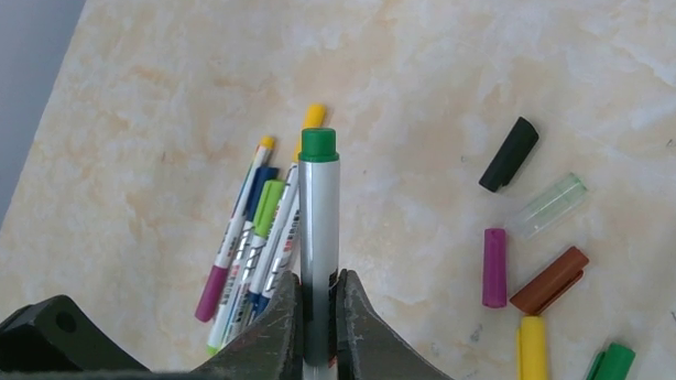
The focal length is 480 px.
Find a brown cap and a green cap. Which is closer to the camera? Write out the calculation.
Brown cap: at (563, 273), depth ≈ 23.2 cm
Green cap: at (274, 185), depth ≈ 32.7 cm
Compare the depths: 23.2 < 32.7
Closer: brown cap
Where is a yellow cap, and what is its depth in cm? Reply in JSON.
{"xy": [316, 108], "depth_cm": 32.1}
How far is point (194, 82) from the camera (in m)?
0.40
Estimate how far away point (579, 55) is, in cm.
25.2
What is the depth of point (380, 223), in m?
0.30
